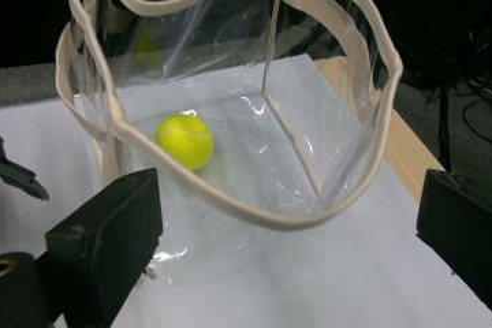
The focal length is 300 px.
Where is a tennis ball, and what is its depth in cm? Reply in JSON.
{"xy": [183, 135], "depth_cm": 31.8}
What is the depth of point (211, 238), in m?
0.32
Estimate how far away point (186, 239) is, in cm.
31.8
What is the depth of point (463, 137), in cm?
135.1
